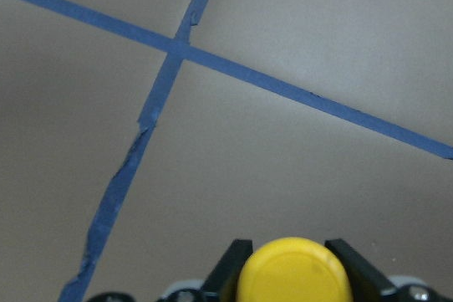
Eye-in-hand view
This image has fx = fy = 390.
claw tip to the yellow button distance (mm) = 44
